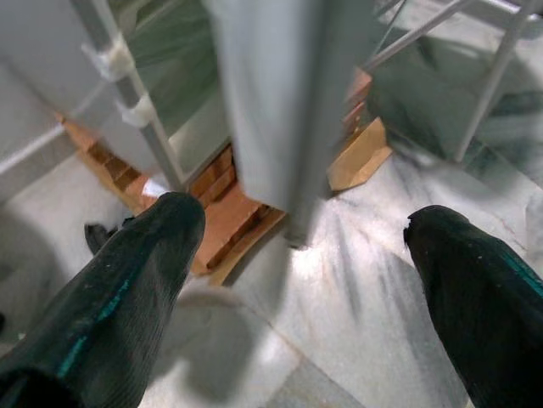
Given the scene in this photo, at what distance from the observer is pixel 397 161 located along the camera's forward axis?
2.785 ft

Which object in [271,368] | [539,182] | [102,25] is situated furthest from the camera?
[539,182]

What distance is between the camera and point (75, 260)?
29.91 inches

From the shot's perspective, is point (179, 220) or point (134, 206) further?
point (134, 206)

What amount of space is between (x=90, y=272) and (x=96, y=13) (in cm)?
28.2

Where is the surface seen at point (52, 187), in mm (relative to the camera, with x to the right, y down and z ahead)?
(-526, -31, 816)

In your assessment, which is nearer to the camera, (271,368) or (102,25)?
(102,25)

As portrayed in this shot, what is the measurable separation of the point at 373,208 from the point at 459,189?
223mm

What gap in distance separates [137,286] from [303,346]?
683 mm

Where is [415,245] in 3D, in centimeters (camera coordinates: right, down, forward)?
(4.1, 1.3, 9.6)

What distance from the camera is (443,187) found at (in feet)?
2.718

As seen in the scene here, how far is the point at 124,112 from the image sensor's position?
0.396 metres

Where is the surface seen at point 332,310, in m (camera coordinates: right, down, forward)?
(0.126, 0.229, 0.710)

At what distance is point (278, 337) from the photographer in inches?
27.02

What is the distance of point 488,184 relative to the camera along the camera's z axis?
0.839 m

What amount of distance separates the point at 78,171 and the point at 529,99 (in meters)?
1.204

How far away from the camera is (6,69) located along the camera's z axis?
66.6 cm

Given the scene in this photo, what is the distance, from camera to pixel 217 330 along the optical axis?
689 mm

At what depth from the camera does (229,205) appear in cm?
71.7

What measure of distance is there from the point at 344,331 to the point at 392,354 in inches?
3.98

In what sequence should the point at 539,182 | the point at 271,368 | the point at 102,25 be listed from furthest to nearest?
the point at 539,182 > the point at 271,368 > the point at 102,25

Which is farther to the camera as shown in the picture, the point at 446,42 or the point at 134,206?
the point at 446,42

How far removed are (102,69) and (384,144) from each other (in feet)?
2.306
